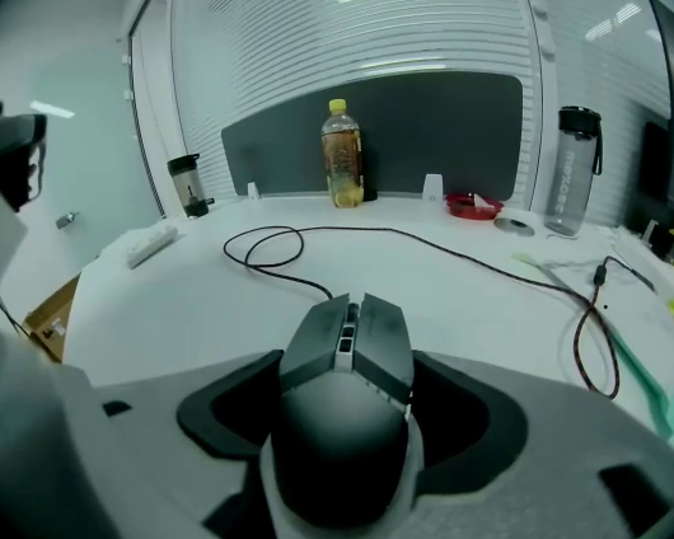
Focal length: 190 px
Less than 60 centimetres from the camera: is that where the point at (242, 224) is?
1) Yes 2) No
1
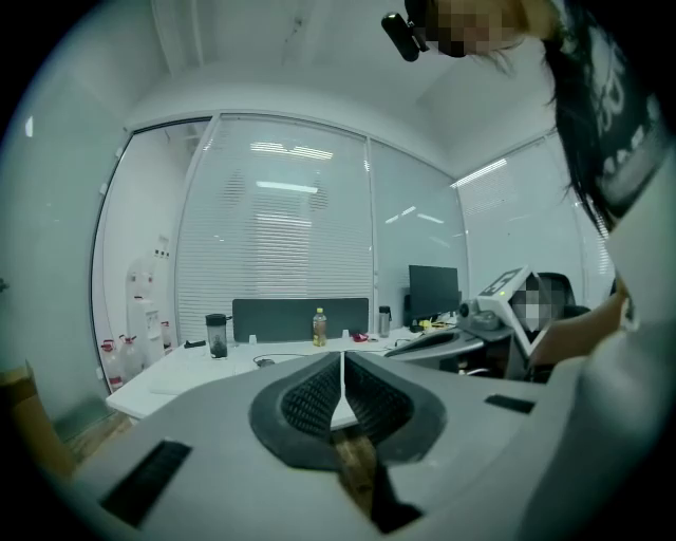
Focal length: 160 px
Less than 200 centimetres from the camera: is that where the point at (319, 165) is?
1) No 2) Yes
2
